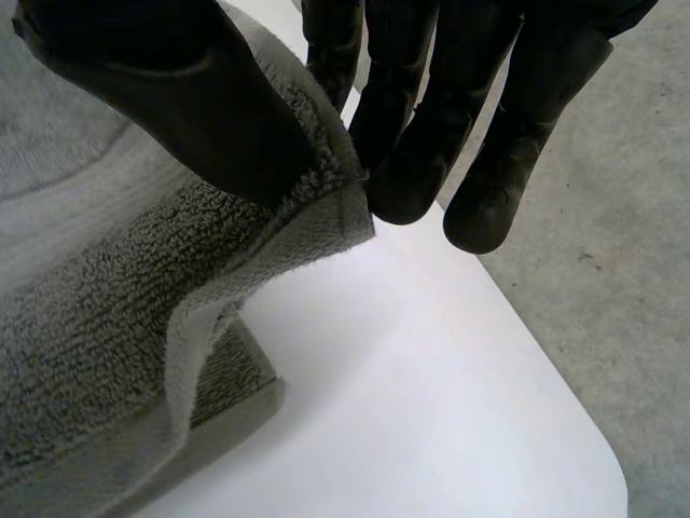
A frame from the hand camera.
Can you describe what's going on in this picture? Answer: A black robotic hand is reaching in from the top and holding the edge of a grey terry towel. The towel lies on a smooth white surface with a rounded corner. Beyond the edge of that surface is a plain, speckled grey floor.
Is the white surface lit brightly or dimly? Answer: Brightly lit
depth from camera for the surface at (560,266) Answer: ~508 mm.
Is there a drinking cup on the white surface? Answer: No, there isn't.
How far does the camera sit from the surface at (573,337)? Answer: ~515 mm.
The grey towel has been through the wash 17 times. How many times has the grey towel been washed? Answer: 17 times
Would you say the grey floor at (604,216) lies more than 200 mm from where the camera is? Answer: Yep.
